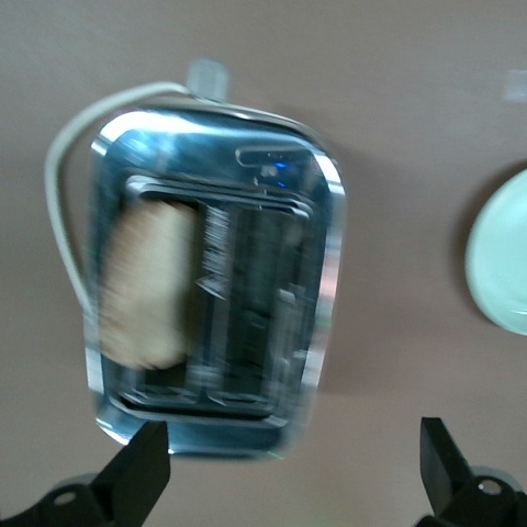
Input: Depth to the brown table near (408, 99), please. Measure in cm. Write "none" for anything that's not in the picture.
Output: 41.8 cm
Input: Can you see a tan bread slice?
Output: Yes
